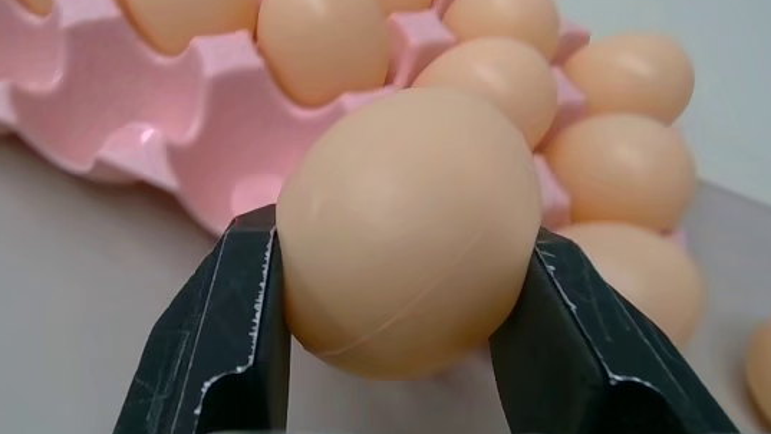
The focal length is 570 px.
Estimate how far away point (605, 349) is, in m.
0.064
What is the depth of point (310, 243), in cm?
7.7
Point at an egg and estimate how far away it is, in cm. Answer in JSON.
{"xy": [409, 211], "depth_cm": 7.3}
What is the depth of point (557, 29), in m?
0.199
